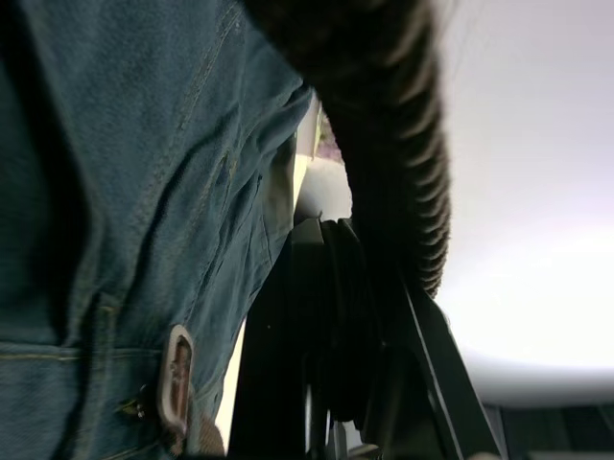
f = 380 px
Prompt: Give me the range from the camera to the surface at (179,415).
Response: Roughly 16.3 centimetres.

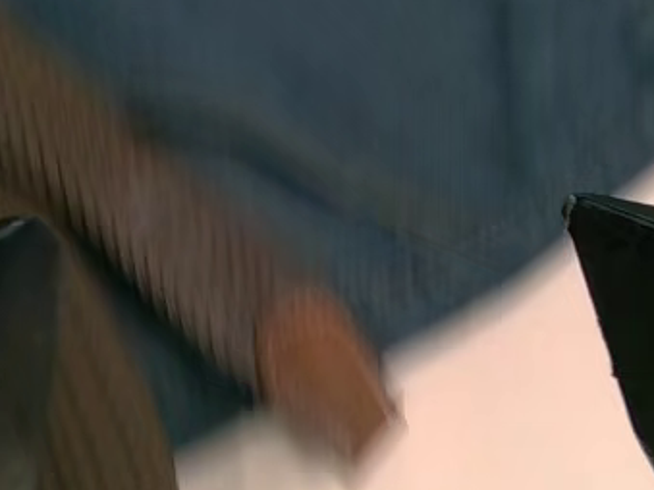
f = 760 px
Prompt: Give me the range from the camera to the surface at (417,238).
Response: Roughly 18.4 centimetres.

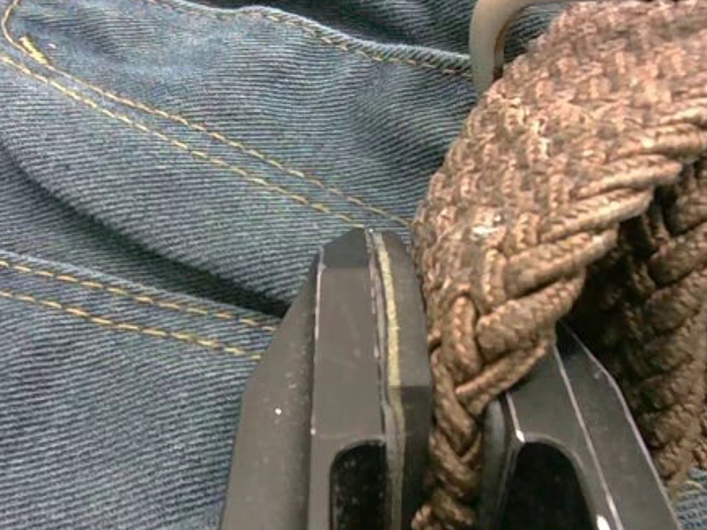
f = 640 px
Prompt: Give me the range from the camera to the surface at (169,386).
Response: Roughly 8.8 centimetres.

